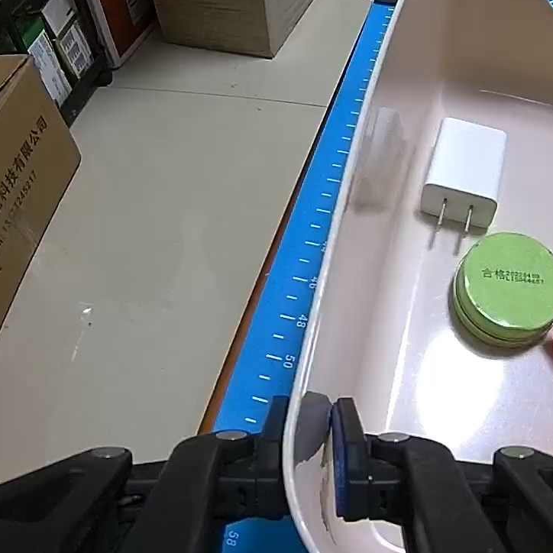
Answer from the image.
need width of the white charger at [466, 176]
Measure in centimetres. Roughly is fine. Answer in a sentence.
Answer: Side to side, the width of the white charger at [466, 176] is about 3 centimetres.
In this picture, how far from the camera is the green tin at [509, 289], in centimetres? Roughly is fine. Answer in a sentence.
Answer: From the viewpoint of this photo, the green tin at [509, 289] is 23 centimetres away.
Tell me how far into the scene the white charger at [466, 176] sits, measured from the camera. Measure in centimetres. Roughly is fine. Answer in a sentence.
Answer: Along the camera's viewing axis, the white charger at [466, 176] is 25 centimetres out.
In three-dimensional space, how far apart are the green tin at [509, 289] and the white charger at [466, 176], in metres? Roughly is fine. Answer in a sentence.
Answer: The distance separating the green tin at [509, 289] and the white charger at [466, 176] is roughly 0.06 metres.
